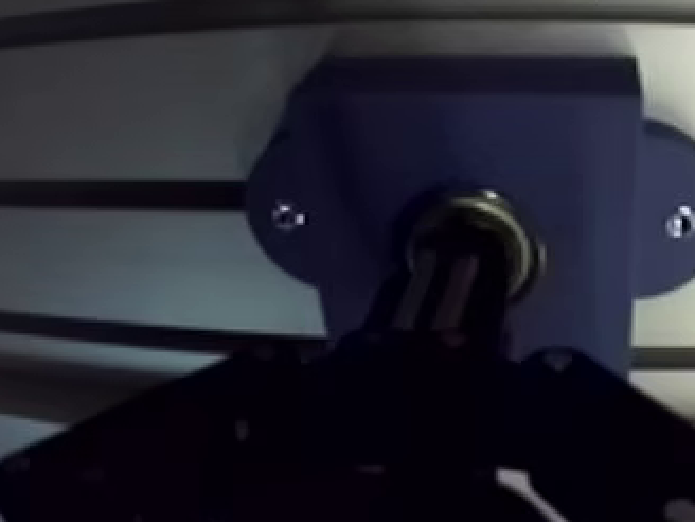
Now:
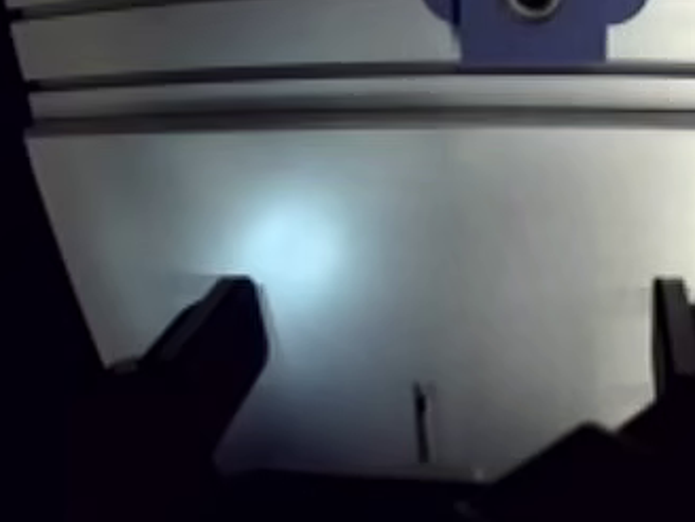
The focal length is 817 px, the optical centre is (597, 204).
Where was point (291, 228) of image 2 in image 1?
out of view
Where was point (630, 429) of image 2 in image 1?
moved
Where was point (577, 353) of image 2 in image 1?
out of view
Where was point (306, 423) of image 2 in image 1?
out of view
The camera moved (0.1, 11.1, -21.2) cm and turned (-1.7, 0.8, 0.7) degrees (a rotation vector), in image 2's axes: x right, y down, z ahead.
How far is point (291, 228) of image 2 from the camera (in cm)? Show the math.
In image 1: out of view, so can't triangulate
Estimated depth ≈ 47.6 cm
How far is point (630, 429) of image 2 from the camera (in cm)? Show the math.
In image 1: it moved, so can't triangulate
Estimated depth ≈ 11.1 cm
